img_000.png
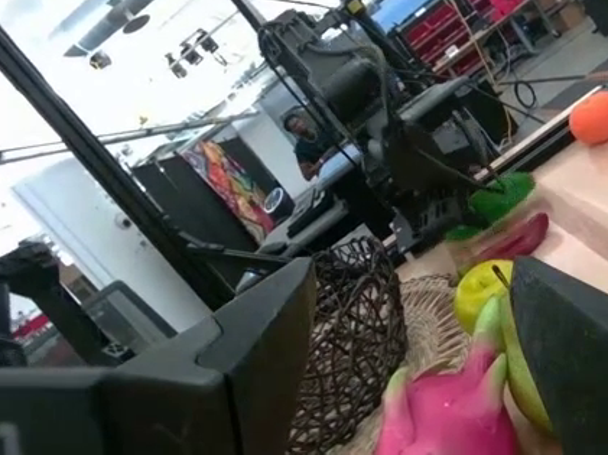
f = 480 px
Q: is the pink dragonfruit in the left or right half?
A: right
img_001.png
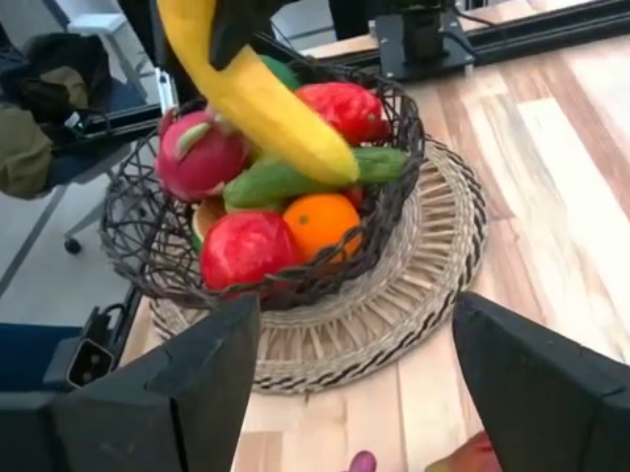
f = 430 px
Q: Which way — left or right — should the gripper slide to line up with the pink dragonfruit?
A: left
